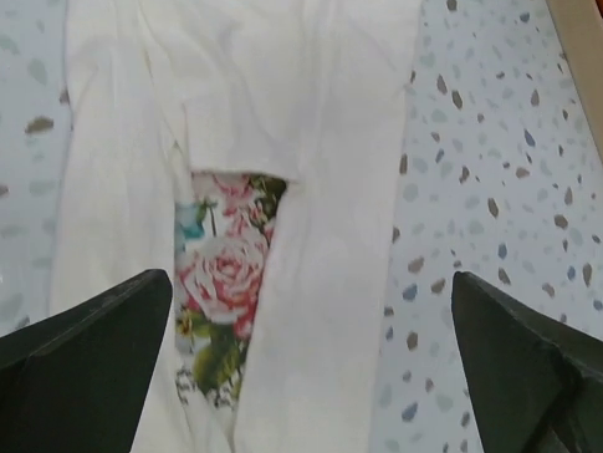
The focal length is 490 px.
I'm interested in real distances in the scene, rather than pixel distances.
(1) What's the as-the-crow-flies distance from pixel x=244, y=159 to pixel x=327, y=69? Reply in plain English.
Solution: Measured point to point, pixel x=244, y=159 and pixel x=327, y=69 are 4.8 inches apart.
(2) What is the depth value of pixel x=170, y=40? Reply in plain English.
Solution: Judging by eye, pixel x=170, y=40 is 15.4 inches from the camera.
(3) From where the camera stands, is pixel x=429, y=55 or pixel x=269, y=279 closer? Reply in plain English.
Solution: Pixel x=429, y=55 and pixel x=269, y=279 differ in depth, and the closer of them is pixel x=269, y=279.
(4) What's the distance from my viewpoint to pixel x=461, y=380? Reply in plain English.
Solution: Looking through the camera, pixel x=461, y=380 is about 17.5 inches away.
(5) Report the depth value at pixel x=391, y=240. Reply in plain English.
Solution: From the viewpoint of this photo, pixel x=391, y=240 is 17.2 inches away.
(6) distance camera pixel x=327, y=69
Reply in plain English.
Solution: The estimated depth of pixel x=327, y=69 from the camera is 17.3 inches.
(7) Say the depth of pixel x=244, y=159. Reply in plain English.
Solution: The camera is separated from pixel x=244, y=159 by 15.7 inches.
